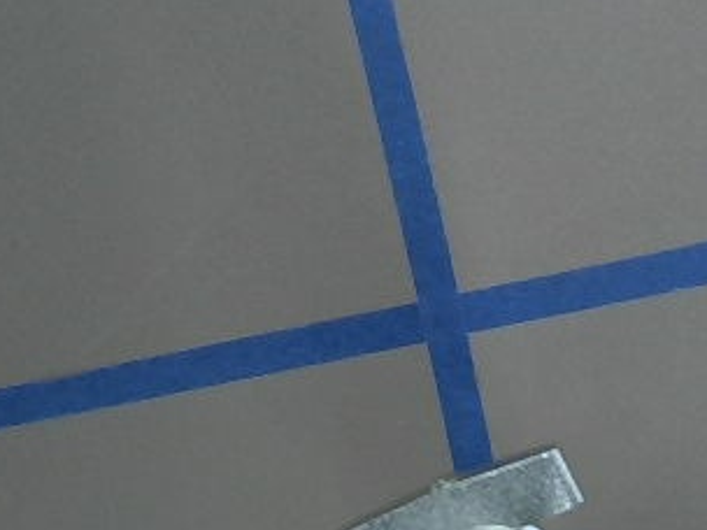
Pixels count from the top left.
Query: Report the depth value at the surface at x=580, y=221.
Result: 25 centimetres
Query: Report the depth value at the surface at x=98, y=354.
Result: 27 centimetres
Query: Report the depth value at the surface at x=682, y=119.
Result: 25 centimetres
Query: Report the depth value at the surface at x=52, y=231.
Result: 27 centimetres
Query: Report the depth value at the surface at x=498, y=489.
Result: 21 centimetres
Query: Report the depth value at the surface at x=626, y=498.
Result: 26 centimetres
